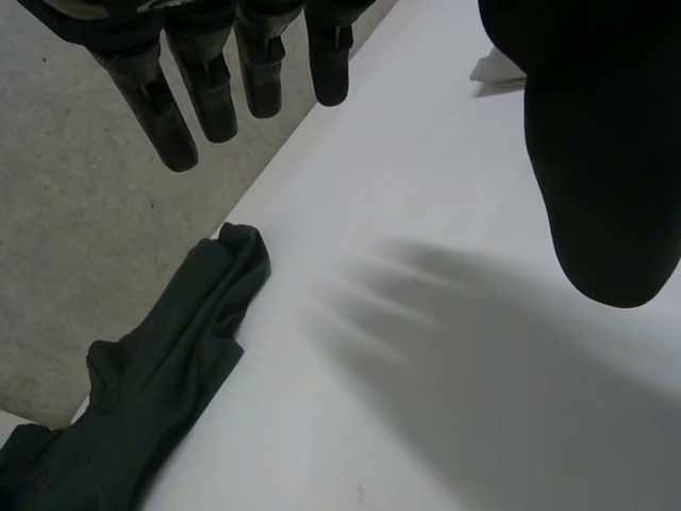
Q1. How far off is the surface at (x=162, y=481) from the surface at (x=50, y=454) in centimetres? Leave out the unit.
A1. 27.2

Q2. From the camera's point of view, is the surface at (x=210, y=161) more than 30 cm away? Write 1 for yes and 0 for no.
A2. 1

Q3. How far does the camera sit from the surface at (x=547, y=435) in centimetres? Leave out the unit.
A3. 14.3

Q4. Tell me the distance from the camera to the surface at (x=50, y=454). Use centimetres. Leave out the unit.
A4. 47.6

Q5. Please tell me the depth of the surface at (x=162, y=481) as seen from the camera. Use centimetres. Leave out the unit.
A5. 30.4

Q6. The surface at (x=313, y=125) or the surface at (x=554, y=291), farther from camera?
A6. surface at (x=313, y=125)

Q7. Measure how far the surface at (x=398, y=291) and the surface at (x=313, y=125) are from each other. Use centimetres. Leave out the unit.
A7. 45.9

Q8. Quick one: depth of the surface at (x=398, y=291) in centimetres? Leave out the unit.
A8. 24.4

